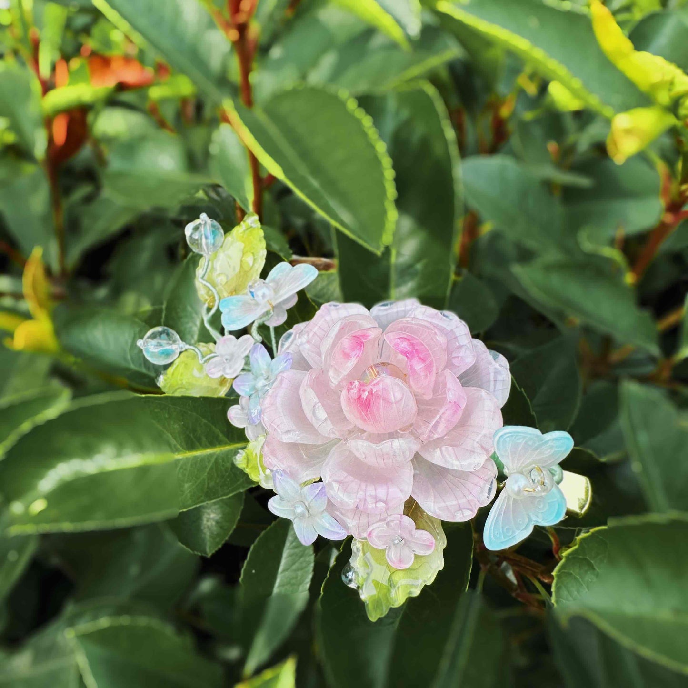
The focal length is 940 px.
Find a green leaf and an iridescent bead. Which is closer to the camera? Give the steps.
Green leaf: at (415, 205), depth ≈ 18.2 cm
Iridescent bead: at (161, 345), depth ≈ 15.7 cm
Compare the depths: 15.7 < 18.2
Closer to the camera: iridescent bead
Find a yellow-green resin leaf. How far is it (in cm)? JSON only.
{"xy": [391, 578], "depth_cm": 14.0}
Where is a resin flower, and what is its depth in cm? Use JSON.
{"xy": [386, 413], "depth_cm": 13.6}
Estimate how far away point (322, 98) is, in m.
0.192
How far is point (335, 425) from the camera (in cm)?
14.1
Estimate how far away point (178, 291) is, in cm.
17.8
